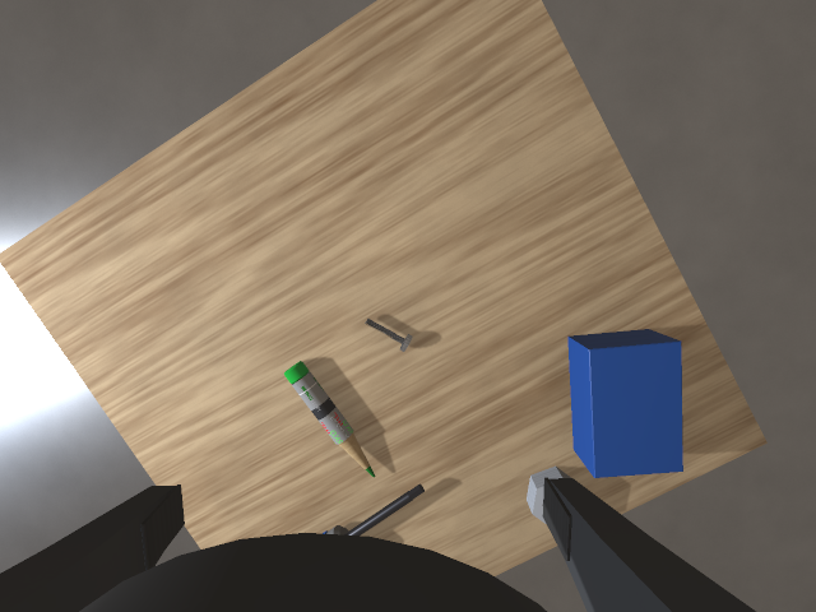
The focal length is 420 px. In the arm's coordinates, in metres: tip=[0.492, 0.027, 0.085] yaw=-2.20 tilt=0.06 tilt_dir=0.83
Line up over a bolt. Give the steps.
Bolt: at (390, 334)
Spot straight below the gripper: (401, 344)
Error right in the image ~ -0.006 m
Error up in the image ~ 0.008 m
Image right, in the arm's axes = (cos(yaw), sin(yaw)) = (cos(-2.20), sin(-2.20)) = (-0.589, -0.808)
Image up, in the arm's axes = (-sin(yaw), cos(yaw)) = (0.808, -0.589)
Move = error right * image right + error up * image up = -0.006 * (-0.589, -0.808) + 0.008 * (0.808, -0.589) = (0.010, 0.000) m
New position = tip + move = (0.492, 0.027) + (0.010, 0.000) = (0.502, 0.027) m
Length of the move = sqrt(0.010**2 + 0.000**2) = 0.010 m
Lined up before the move (within 0.02 m)? 0.010 < 0.02, so yes
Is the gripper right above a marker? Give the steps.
Marker: at (325, 412)
Spot straight below the gripper: (401, 344)
Error right in the image ~ -0.050 m
Error up in the image ~ -0.042 m
Image right, in the arm's axes = (cos(yaw), sin(yaw)) = (cos(-2.20), sin(-2.20)) = (-0.589, -0.808)
Image up, in the arm's axes = (-sin(yaw), cos(yaw)) = (0.808, -0.589)
Move = error right * image right + error up * image up = -0.050 * (-0.589, -0.808) + (-0.042) * (0.808, -0.589) = (-0.004, 0.065) m
New position = tip + move = (0.492, 0.027) + (-0.004, 0.065) = (0.488, 0.092) m
Length of the move = sqrt((-0.004)**2 + 0.065**2) = 0.065 m
Lined up (within 0.02 m)? 0.065 >= 0.02, so no
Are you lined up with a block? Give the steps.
Block: at (626, 402)
Spot straight below the gripper: (401, 344)
Error right in the image ~ 0.134 m
Error up in the image ~ -0.026 m
Image right, in the arm's axes = (cos(yaw), sin(yaw)) = (cos(-2.20), sin(-2.20)) = (-0.589, -0.808)
Image up, in the arm's axes = (-sin(yaw), cos(yaw)) = (0.808, -0.589)
Move = error right * image right + error up * image up = 0.134 * (-0.589, -0.808) + (-0.026) * (0.808, -0.589) = (-0.100, -0.093) m
New position = tip + move = (0.492, 0.027) + (-0.100, -0.093) = (0.392, -0.066) m
Length of the move = sqrt((-0.100)**2 + (-0.093)**2) = 0.137 m
Lined up (within 0.02 m)? 0.137 >= 0.02, so no
